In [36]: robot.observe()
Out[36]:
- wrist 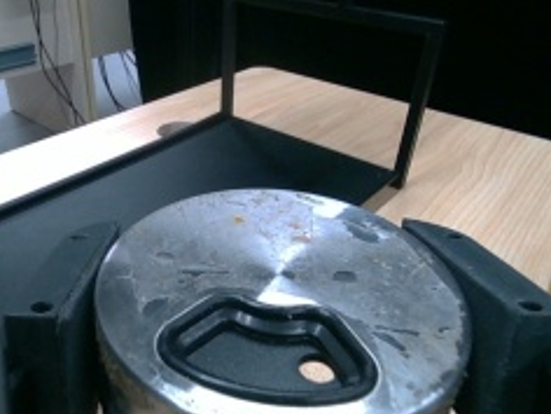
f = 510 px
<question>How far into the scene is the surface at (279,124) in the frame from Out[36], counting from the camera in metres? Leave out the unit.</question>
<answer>0.580</answer>
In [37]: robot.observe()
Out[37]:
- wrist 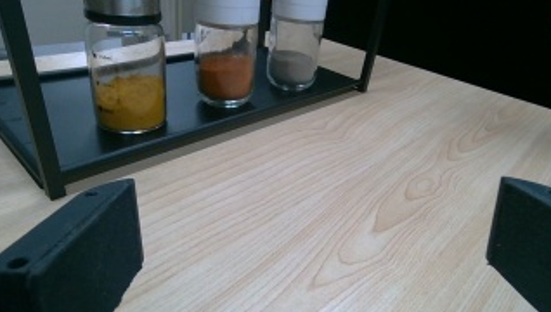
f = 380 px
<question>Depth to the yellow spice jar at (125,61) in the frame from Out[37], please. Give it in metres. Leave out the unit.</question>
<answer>0.301</answer>
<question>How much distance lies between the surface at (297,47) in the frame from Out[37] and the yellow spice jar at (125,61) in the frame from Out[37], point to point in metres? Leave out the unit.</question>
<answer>0.205</answer>
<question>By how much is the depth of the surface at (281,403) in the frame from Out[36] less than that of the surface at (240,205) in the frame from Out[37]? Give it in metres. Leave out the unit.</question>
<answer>0.214</answer>
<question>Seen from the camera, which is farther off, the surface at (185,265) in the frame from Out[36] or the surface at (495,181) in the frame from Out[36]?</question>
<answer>surface at (495,181) in the frame from Out[36]</answer>
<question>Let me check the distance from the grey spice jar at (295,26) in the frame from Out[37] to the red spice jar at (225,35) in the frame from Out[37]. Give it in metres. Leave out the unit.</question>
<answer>0.095</answer>
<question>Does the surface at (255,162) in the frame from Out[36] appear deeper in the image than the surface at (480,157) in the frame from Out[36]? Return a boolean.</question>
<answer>false</answer>
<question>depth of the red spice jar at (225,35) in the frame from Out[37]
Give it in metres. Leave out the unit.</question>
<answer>0.368</answer>
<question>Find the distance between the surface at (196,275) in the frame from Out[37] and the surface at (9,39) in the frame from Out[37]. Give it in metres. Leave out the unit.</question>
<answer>0.162</answer>
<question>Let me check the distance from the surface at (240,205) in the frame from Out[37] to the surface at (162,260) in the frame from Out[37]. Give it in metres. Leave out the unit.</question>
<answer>0.074</answer>
